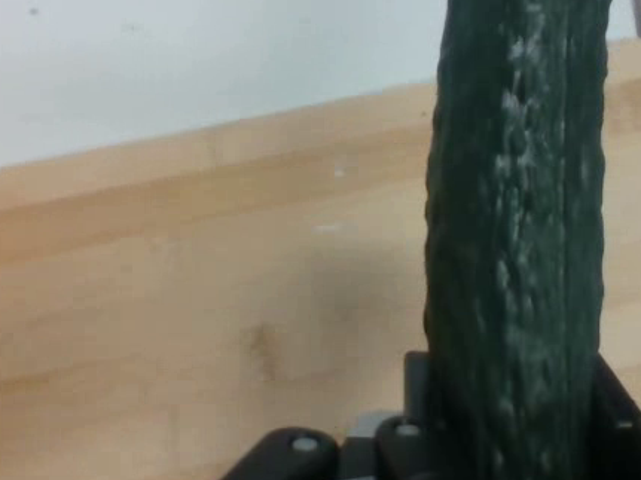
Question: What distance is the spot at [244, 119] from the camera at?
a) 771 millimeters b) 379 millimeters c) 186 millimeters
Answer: b) 379 millimeters

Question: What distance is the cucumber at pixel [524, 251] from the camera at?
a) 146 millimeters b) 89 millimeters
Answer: a) 146 millimeters

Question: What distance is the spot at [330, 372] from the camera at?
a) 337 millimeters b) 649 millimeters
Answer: a) 337 millimeters

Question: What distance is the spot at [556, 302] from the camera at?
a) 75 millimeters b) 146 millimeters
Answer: b) 146 millimeters

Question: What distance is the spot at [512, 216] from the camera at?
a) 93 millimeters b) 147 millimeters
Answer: b) 147 millimeters

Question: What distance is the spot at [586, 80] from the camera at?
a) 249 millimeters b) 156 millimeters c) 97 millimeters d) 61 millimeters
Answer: b) 156 millimeters

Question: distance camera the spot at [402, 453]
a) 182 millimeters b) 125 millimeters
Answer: b) 125 millimeters

